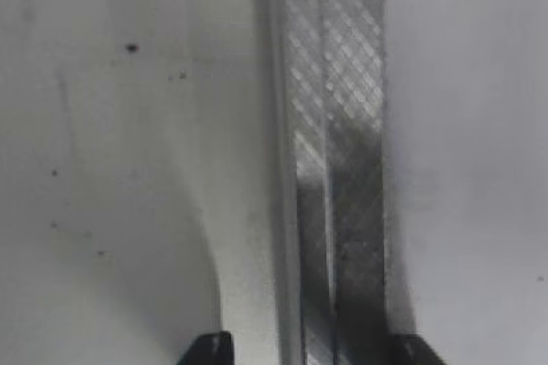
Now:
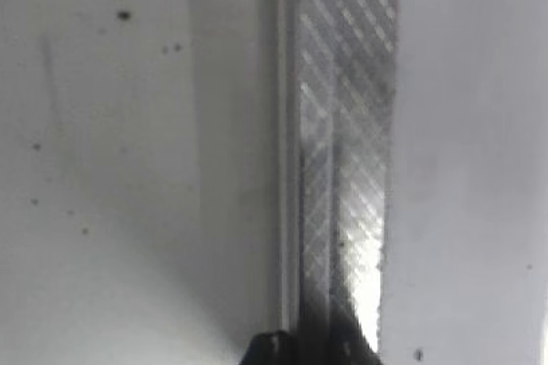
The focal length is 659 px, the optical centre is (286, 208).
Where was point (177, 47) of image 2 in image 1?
[182, 75]
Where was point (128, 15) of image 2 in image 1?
[136, 48]
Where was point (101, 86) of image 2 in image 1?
[112, 113]
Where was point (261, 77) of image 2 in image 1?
[261, 101]
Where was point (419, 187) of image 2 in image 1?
[422, 205]
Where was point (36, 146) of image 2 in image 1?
[53, 171]
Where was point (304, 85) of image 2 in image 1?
[300, 105]
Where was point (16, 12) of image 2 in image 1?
[35, 48]
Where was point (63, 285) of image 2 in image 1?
[79, 305]
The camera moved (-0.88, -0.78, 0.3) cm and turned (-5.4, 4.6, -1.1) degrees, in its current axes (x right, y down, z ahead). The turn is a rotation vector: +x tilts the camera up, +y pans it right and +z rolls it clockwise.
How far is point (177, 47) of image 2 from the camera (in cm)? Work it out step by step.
Same point in image 1: (182, 75)
Lens distortion: small
Without the rotation = (182, 75) rotated by (5.4, -4.6, 1.1) degrees = (127, 4)
Parallax in x = 127 - 177 = -50 px
Pixels from centre = 127 - 286 = -159 px
Depth = (focal length * move right - pixels from centre * move ahead) / parallax = (659 * (-0.88) - (-159) * 0.3) / (-50) = (-579.92 - (-47.7)) / (-50) = -532.22 / (-50) = 10.6 cm
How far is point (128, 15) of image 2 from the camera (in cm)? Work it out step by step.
Same point in image 1: (136, 48)
Lens distortion: small
Without the rotation = (136, 48) rotated by (5.4, -4.6, 1.1) degrees = (78, -27)
Parallax in x = 78 - 128 = -50 px
Pixels from centre = 78 - 286 = -208 px
Depth = (focal length * move right - pixels from centre * move ahead) / parallax = (659 * (-0.88) - (-208) * 0.3) / (-50) = (-579.92 - (-62.4)) / (-50) = -517.52 / (-50) = 10.4 cm
